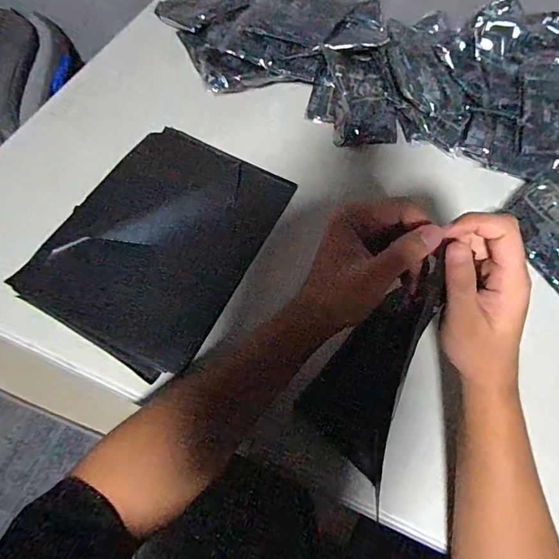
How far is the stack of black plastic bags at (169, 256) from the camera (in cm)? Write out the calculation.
Edges: (214, 147), (88, 341)
Real span ≈ 26.6 cm
Span in the image = √((214 - 88)² + (341 - 147)²) = 231 px
Focal length ≈ 400 px
Depth = focal length × real span / span in the image = 400 × 26.6 / 231 = 46.1 cm
